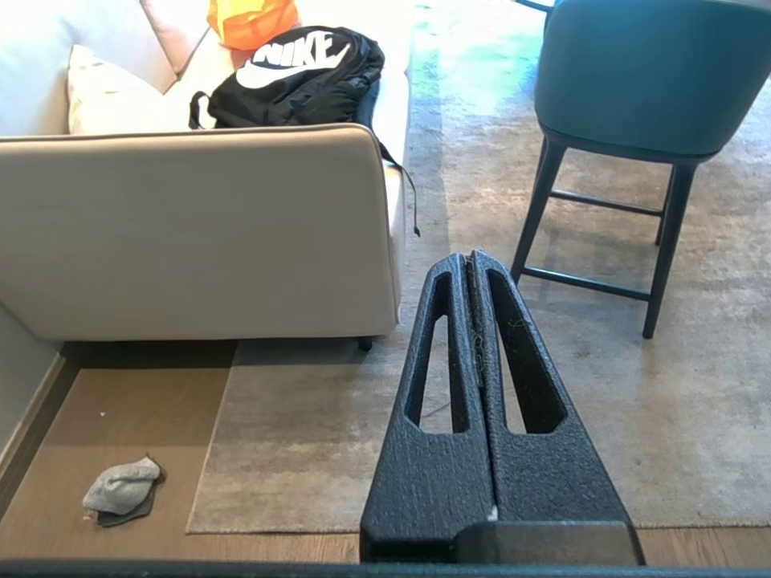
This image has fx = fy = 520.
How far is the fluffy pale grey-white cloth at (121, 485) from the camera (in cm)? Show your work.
True size ≈ 9.6 cm
Endpoints: (106, 470), (139, 503)
Size in the image = √((139 - 106)² + (503 - 470)²) = 47 px
Distance = focal length × true size / size in the image = 520 × 9.6 / 47 = 106.2 cm
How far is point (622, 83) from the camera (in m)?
0.88
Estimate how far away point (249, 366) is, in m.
1.30
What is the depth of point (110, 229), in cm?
92.8
